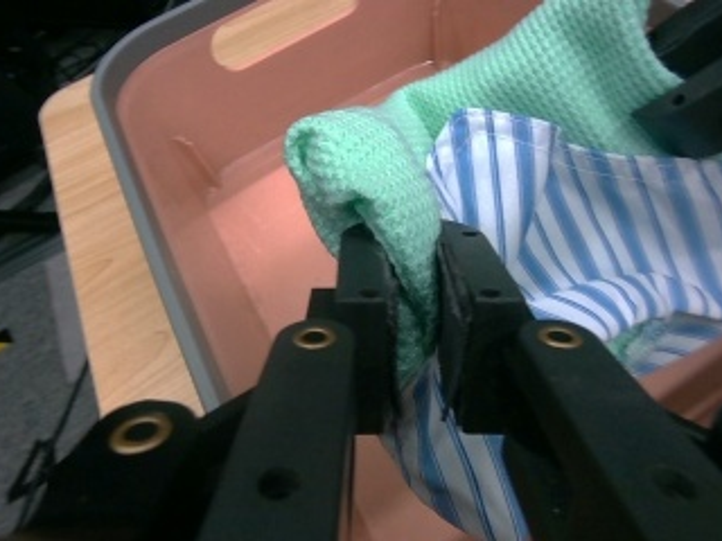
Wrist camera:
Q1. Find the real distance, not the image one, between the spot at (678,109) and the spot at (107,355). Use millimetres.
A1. They're about 246 mm apart.

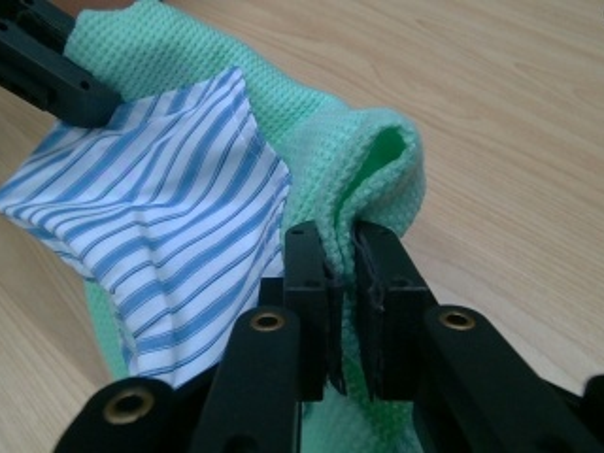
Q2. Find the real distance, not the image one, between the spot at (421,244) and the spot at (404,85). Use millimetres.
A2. They're about 115 mm apart.

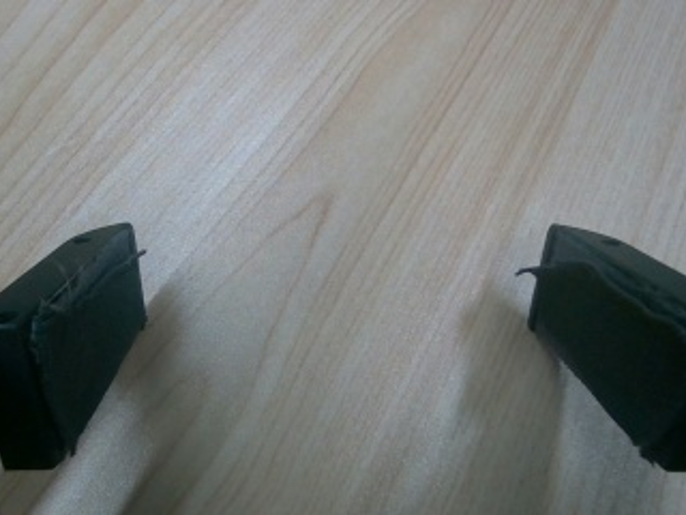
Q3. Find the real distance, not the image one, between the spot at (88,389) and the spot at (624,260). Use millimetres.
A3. They're about 86 mm apart.

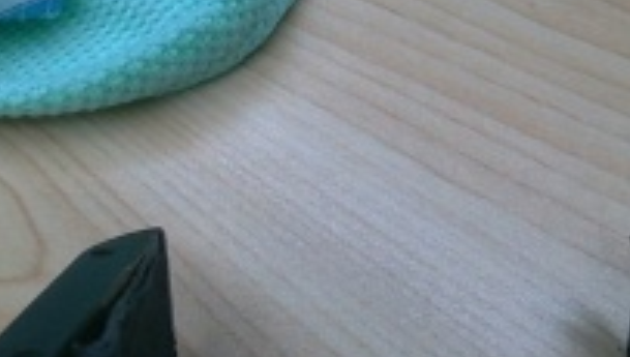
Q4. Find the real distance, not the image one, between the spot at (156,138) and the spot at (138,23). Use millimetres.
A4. They're about 25 mm apart.

